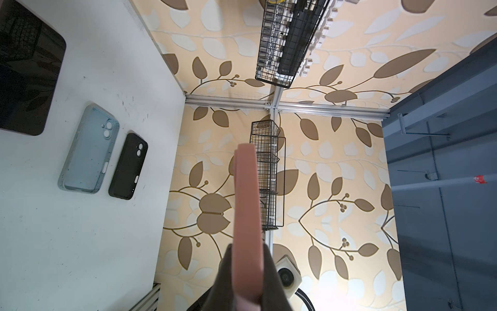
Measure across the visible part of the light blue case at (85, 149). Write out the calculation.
Actual size ≈ 7.2 cm
Edges: (72, 144), (109, 158)
Size in pixels = sqrt((109 - 72)^2 + (158 - 144)^2) = 40 px
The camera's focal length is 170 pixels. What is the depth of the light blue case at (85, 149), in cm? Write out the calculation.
Distance from the camera = focal length * actual size / size in pixels = 170 * 7.2 / 40 = 30.6 cm
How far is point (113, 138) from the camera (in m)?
0.380
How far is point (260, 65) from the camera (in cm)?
38.4
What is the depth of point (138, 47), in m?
0.448
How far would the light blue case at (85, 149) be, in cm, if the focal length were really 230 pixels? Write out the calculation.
Distance from the camera = focal length * actual size / size in pixels = 230 * 7.2 / 40 = 41.4 cm
